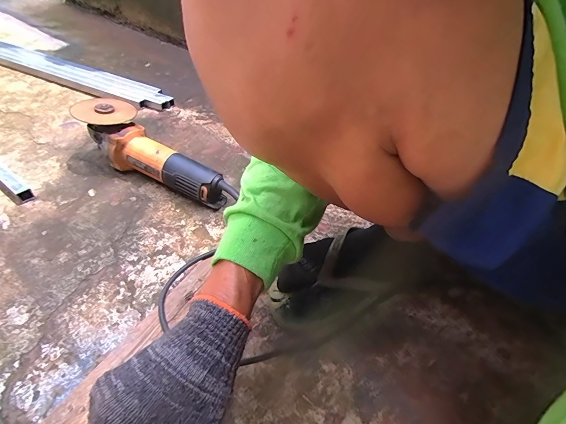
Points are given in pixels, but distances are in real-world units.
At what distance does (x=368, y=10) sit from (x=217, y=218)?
1.450ft

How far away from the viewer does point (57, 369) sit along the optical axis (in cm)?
33.0

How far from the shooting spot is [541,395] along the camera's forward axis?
35.7 cm

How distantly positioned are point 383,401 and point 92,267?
1.263 ft

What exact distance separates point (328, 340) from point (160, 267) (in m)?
0.237

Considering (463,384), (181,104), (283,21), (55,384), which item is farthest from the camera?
(181,104)

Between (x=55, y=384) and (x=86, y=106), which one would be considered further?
(x=86, y=106)

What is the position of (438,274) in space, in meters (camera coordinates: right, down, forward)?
(0.222, 0.089, 0.461)

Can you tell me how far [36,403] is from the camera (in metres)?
0.307

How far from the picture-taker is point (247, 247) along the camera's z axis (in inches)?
10.24

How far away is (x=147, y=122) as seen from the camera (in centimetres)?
69.9

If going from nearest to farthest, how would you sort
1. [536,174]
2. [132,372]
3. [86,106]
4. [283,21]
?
1. [283,21]
2. [536,174]
3. [132,372]
4. [86,106]

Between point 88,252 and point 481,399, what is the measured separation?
50.7 centimetres

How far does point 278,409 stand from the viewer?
1.061 feet

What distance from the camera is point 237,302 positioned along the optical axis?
0.796 ft

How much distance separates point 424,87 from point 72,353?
1.332ft

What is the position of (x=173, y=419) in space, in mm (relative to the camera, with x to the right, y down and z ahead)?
(-66, 126, 196)

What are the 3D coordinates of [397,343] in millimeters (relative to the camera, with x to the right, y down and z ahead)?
(136, 157, 383)

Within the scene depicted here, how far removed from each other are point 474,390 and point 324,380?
16.6cm

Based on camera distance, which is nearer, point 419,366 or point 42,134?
point 419,366

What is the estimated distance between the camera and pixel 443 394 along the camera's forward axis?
345 millimetres

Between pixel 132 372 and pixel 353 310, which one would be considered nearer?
pixel 132 372

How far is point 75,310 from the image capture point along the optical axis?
1.238ft
